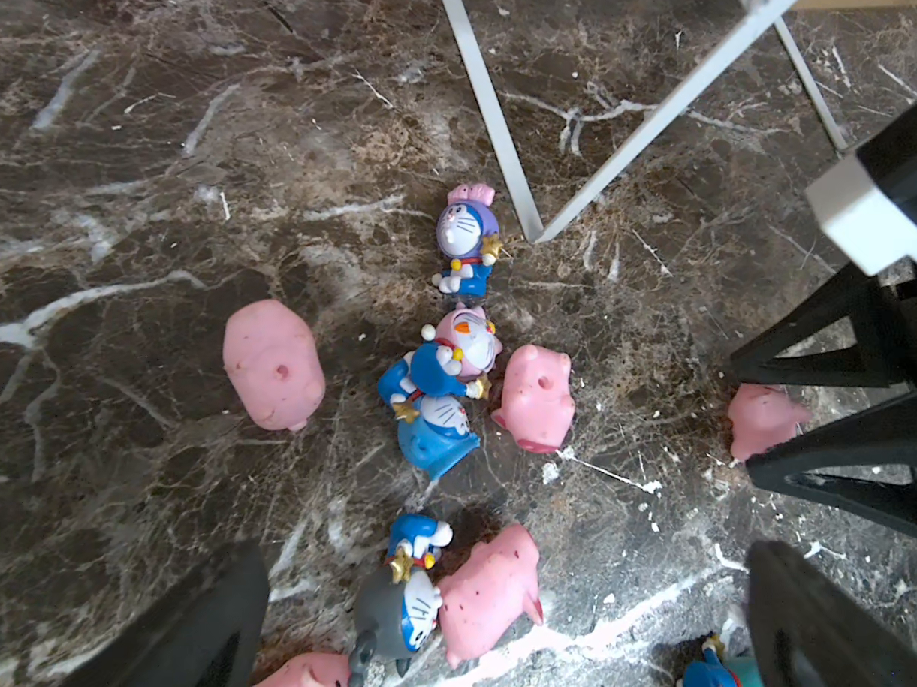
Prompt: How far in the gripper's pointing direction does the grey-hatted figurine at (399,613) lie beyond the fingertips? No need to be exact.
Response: roughly 4 cm

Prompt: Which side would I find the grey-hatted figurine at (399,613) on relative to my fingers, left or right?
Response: left

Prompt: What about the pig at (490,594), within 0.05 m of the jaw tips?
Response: no

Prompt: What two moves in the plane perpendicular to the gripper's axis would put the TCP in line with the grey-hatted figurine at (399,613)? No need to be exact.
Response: left by 4 cm, down by 9 cm

